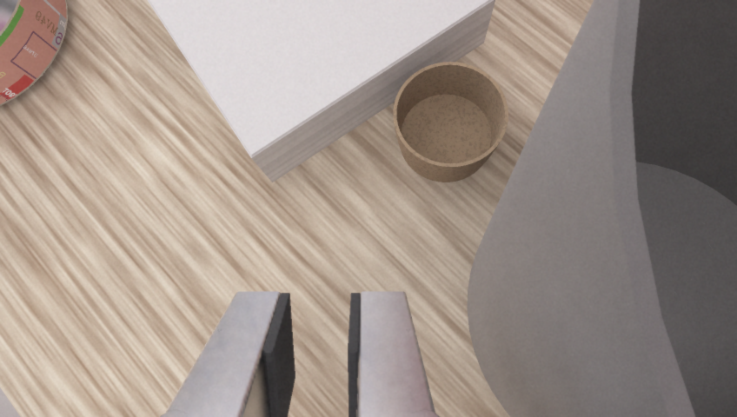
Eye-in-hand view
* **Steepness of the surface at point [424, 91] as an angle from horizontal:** 85 deg
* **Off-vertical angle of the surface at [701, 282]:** 90 deg
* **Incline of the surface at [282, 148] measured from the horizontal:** 90 deg
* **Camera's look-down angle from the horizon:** 75 deg
